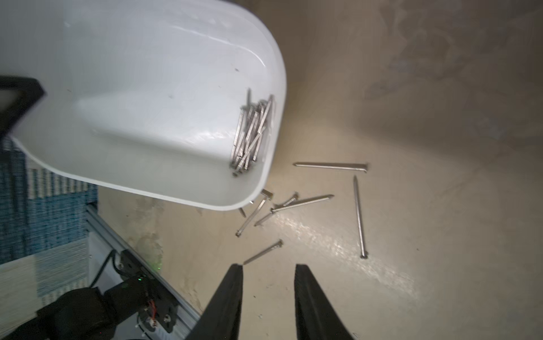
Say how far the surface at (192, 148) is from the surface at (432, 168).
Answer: 25.3cm
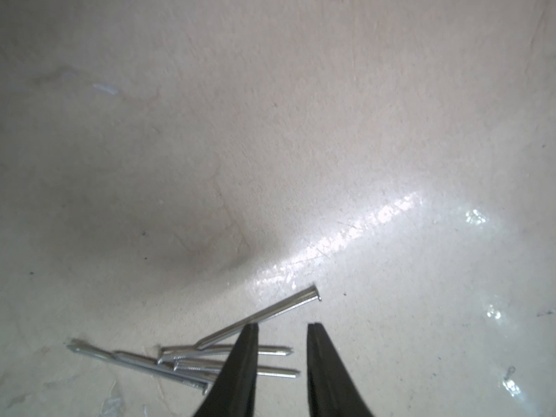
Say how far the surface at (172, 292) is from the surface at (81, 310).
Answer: 4.3cm
